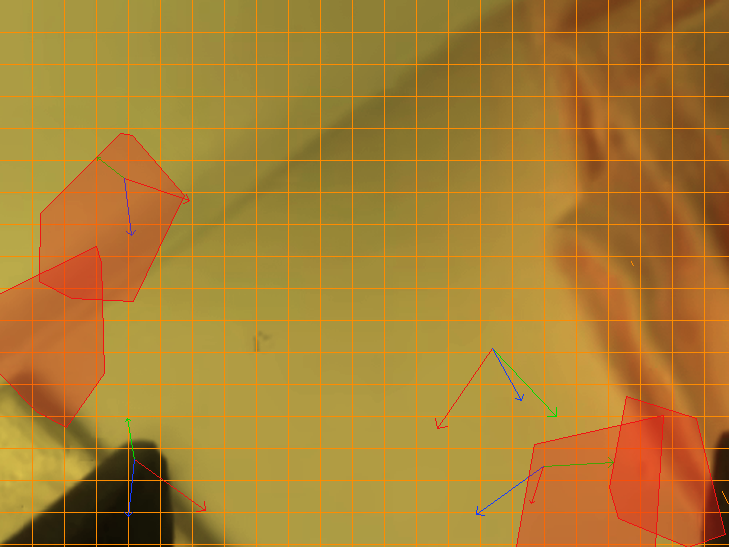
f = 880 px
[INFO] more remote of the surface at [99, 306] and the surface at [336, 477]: surface at [336, 477]
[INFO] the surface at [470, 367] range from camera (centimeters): 17.7
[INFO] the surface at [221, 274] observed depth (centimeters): 15.5
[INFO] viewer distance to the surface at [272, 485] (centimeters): 16.9
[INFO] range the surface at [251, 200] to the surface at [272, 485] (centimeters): 5.5
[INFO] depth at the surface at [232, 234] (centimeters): 15.4
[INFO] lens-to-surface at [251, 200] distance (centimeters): 15.4
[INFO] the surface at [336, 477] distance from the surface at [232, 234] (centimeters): 5.3
